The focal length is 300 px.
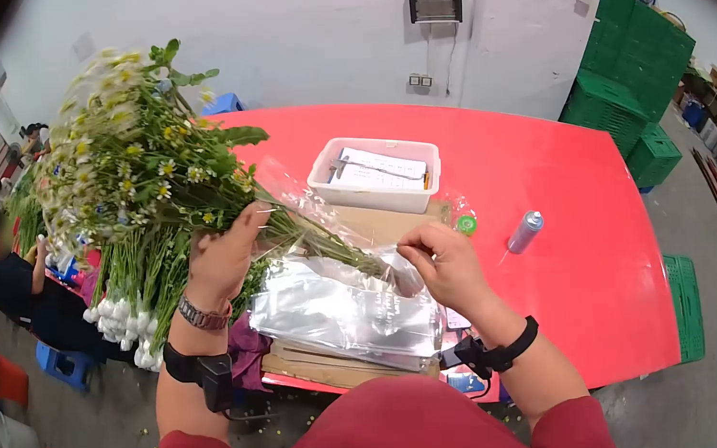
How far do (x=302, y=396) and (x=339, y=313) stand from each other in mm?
964

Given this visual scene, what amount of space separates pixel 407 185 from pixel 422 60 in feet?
4.920

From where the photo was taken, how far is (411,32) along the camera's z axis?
175.1 cm

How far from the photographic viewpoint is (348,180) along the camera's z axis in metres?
0.972

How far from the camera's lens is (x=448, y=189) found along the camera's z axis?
0.995m

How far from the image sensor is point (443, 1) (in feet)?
4.884

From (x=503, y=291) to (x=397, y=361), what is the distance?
44.1 cm

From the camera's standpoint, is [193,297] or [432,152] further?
[432,152]

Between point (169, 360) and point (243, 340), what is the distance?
535 millimetres

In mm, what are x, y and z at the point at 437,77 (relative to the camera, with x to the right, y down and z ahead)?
(601, -1153, 2047)

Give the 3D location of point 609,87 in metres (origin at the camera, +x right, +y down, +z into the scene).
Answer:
(1.940, -1.111, 1.483)

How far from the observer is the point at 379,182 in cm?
97.6

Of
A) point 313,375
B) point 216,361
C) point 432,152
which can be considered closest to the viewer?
point 216,361

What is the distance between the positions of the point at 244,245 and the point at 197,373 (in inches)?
6.05

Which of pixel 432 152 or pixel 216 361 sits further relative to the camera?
pixel 432 152

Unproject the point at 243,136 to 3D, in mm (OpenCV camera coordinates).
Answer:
(-108, -82, 254)

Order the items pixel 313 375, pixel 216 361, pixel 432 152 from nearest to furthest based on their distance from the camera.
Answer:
pixel 216 361, pixel 313 375, pixel 432 152

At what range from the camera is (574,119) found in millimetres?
1717

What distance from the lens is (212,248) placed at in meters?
0.247

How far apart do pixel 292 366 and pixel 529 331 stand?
2.066 ft

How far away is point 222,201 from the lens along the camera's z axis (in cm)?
25.4

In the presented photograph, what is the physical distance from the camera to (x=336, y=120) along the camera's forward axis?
193.8 cm

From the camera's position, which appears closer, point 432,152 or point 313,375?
point 313,375
